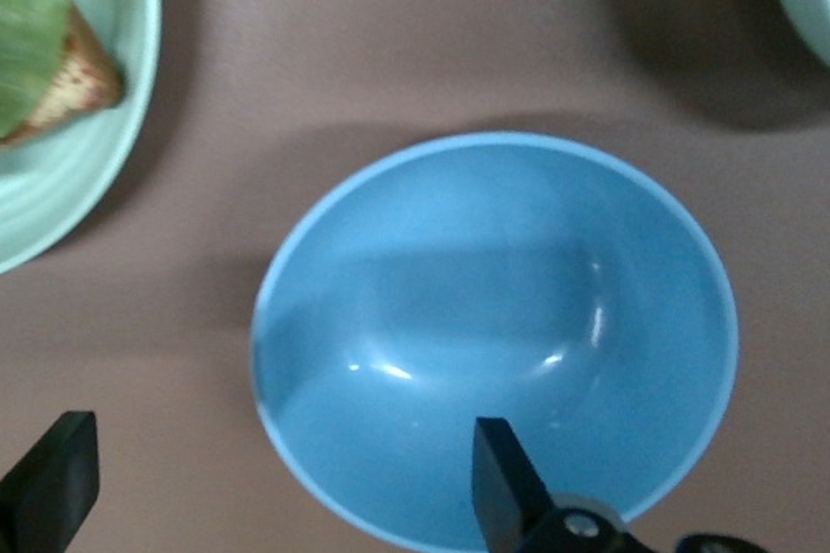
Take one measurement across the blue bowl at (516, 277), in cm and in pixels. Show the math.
Physical size ≈ 13.6 cm
Edge pixels: (257, 403), (726, 278)
Size in pixels = √((726 - 257)² + (403 - 278)²) = 485 px
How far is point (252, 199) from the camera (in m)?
0.228
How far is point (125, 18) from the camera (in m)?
0.204
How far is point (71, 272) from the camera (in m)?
0.240
